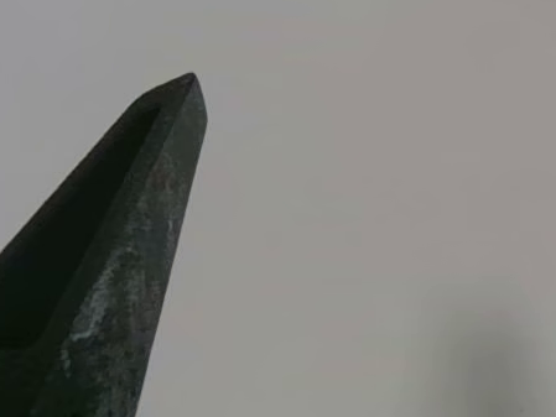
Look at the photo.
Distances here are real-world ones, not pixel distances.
The segment joining the spot at (x=461, y=60) and the spot at (x=301, y=81) has a length of 5.8 cm.
Of the two, the spot at (x=195, y=358) and the spot at (x=301, y=81), the farther is the spot at (x=301, y=81).
Of the spot at (x=130, y=275) and the spot at (x=490, y=215), the one farther from the camera is the spot at (x=490, y=215).
